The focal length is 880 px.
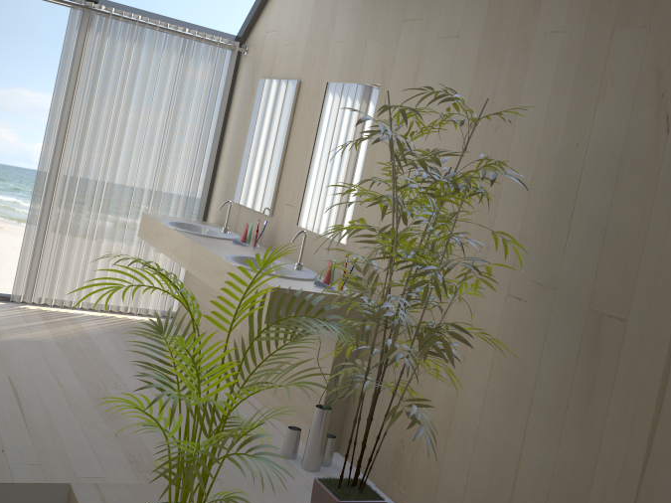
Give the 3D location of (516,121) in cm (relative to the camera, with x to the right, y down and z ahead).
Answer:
(73, -53, 352)

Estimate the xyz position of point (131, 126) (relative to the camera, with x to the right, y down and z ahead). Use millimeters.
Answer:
(-1423, -875, 6173)

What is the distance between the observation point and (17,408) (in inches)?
163

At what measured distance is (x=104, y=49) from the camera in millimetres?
5956

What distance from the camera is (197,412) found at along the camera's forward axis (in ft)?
9.71

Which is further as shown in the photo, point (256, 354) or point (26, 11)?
point (26, 11)

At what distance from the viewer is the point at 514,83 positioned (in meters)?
3.56

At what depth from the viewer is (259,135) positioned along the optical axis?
587cm

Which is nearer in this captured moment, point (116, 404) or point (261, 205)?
point (116, 404)

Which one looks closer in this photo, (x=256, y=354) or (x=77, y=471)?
(x=77, y=471)

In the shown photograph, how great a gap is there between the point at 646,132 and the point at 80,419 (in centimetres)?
281

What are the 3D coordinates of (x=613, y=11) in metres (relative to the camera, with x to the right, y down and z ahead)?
(1.01, -0.87, 3.10)

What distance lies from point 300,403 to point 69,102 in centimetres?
277

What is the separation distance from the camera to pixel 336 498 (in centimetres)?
311

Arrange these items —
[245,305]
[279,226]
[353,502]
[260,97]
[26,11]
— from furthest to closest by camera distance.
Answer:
[26,11]
[260,97]
[279,226]
[353,502]
[245,305]

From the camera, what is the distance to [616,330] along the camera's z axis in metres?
2.91

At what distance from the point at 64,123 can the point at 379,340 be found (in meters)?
2.97

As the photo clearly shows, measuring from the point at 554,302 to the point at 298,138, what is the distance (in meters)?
2.56

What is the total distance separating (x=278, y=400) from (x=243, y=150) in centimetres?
207

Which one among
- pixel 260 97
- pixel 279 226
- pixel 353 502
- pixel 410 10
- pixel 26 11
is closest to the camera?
pixel 353 502

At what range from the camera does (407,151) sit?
10.4 ft

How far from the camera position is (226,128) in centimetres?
655

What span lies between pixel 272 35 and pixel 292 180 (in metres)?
1.24
